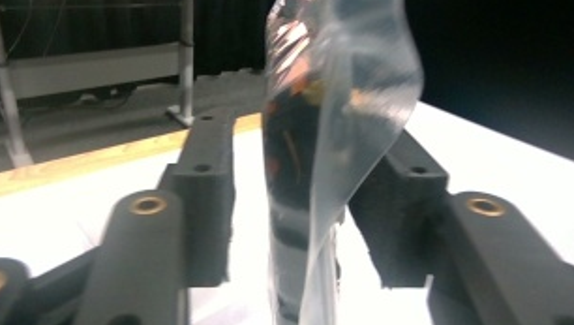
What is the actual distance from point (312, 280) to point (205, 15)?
2361mm

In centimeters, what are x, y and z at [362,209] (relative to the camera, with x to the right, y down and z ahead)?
(1.8, 1.1, 9.9)

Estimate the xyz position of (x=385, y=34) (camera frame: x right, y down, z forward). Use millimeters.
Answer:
(20, -26, 82)

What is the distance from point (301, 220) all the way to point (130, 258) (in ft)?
0.134

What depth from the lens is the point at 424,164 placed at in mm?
86

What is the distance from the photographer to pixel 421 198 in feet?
0.271

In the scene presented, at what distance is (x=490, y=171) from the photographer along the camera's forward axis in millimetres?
510

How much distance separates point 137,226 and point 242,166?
383 millimetres

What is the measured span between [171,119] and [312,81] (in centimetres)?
199.5

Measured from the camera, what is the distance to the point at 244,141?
1.651 feet

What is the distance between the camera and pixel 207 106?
2096 mm

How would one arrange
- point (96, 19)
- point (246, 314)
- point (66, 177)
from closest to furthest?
point (246, 314), point (66, 177), point (96, 19)

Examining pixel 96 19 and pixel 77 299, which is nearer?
pixel 77 299

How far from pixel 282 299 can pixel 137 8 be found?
6.895ft

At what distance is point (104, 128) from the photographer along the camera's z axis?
1.820 metres

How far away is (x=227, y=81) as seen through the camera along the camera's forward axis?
2457mm

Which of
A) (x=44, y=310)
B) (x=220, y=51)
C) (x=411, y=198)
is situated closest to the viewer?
(x=44, y=310)

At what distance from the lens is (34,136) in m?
1.676

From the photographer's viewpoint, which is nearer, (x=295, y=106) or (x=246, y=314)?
(x=295, y=106)

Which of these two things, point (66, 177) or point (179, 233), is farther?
point (66, 177)

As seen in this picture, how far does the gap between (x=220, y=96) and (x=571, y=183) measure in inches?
75.33

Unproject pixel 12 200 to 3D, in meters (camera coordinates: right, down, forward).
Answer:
(-0.243, 0.033, 0.346)

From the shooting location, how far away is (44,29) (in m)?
1.681
